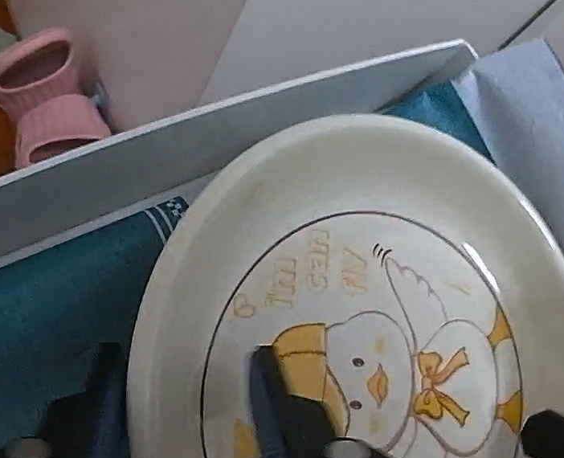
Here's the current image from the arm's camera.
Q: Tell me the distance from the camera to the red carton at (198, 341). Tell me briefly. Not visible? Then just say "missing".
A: missing
